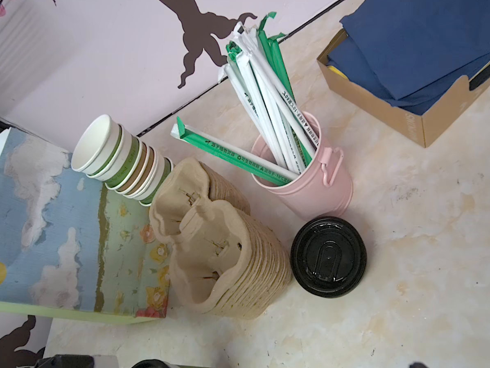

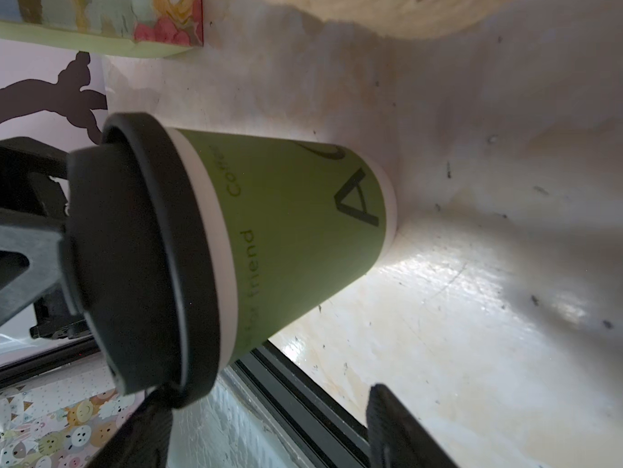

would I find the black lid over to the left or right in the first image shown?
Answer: Right
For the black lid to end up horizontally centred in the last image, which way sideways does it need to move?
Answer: Right
